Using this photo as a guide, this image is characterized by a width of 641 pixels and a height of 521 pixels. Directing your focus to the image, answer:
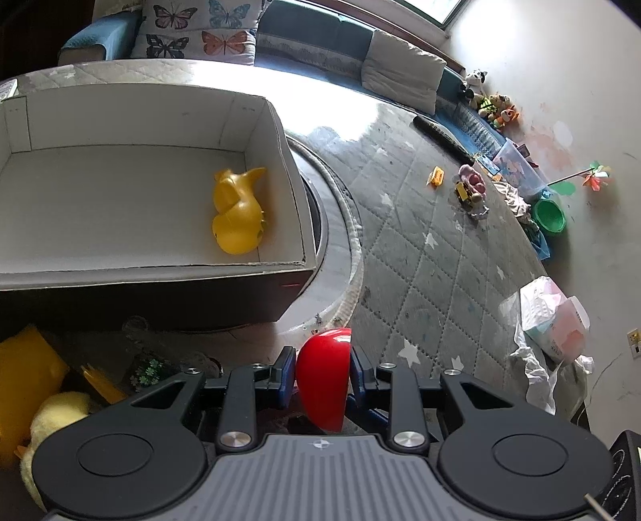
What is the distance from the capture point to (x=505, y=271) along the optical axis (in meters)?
0.392

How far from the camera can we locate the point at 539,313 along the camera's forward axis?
0.317 metres

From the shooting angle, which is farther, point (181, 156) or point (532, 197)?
point (532, 197)

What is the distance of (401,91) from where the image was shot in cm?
160.9

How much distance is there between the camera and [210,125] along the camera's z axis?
23.6 centimetres

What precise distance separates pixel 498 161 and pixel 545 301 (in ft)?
5.819

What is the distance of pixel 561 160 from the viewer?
140.1 centimetres

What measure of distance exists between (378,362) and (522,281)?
33.8 cm

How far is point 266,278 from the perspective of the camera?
0.145 meters

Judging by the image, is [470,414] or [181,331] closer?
[470,414]

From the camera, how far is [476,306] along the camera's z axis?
31.3cm

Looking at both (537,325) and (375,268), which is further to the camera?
(537,325)

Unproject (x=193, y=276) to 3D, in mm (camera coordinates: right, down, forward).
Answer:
(-57, -3, 124)

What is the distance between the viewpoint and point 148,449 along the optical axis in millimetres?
51

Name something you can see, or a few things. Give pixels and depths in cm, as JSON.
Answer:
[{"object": "yellow toy duck", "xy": [238, 212], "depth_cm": 19.2}, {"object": "green bowl", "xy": [549, 214], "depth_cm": 149.2}, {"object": "quilted grey mat", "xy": [433, 256], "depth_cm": 32.2}]

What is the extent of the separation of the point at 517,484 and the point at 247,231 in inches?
7.57

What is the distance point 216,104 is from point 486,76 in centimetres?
263.9

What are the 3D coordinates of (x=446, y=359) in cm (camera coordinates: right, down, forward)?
(11.5, 7.2, 25.4)
